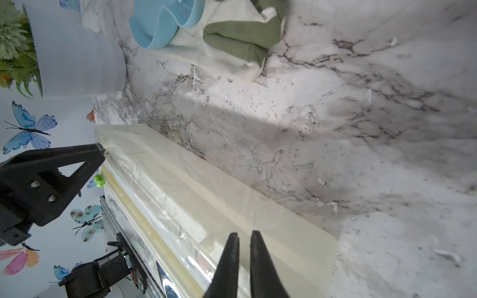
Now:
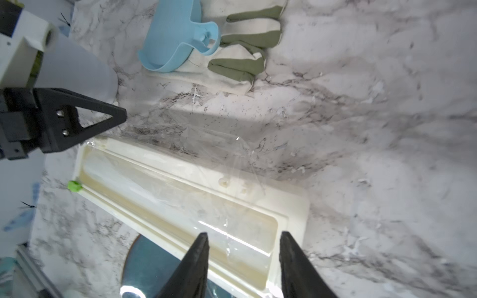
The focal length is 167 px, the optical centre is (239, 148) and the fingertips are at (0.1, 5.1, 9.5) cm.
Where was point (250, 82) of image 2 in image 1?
[259, 63]
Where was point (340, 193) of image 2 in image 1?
[393, 256]
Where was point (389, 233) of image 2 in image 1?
out of view
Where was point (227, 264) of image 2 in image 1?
out of view
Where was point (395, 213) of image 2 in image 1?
out of view
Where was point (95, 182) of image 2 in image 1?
[112, 181]
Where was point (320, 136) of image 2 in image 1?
[371, 164]
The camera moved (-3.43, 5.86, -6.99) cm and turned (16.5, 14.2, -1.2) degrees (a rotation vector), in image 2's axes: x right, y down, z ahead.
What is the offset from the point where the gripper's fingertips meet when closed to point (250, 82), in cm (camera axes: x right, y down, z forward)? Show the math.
Same point in image 1: (259, 63)
Lens distortion: small
Without the rotation = (259, 63) rotated by (-16.5, -14.2, 1.2) degrees = (218, 117)
Disparity in y = 117 - 82 = 35 px
Pixels from centre = 117 - 148 = -31 px
Depth = (focal length * move down - pixels from centre * move ahead) / disparity = (167 * 5.86 - (-31) * (-6.99)) / 35 = (978.62 - 216.69) / 35 = 761.93 / 35 = 21.8 cm
Right of the camera ~ 1.5 cm
Down from the camera ~ -8.0 cm
From the fingertips = (right, down, depth) - fingertips = (1.5, -8.0, 21.8) - (0.1, 5.1, 9.5) = (1.4, -13.1, 12.3) cm
Between the fingers? no
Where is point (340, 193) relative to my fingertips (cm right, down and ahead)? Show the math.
Same point in image 1: (393, 256)
Lens distortion: small
Without the rotation = (393, 256) rotated by (-16.5, -14.2, 1.2) degrees = (353, 312)
Disparity in y = 312 - 193 = 119 px
Pixels from centre = 312 - 148 = 164 px
Depth = (focal length * move down - pixels from centre * move ahead) / disparity = (167 * 5.86 - 164 * (-6.99)) / 119 = (978.62 - (-1146.36)) / 119 = 2124.98 / 119 = 17.9 cm
Right of the camera ~ 10.8 cm
Down from the camera ~ 4.5 cm
From the fingertips = (right, down, depth) - fingertips = (10.8, 4.5, 17.9) - (0.1, 5.1, 9.5) = (10.7, -0.6, 8.4) cm
Between the fingers? no
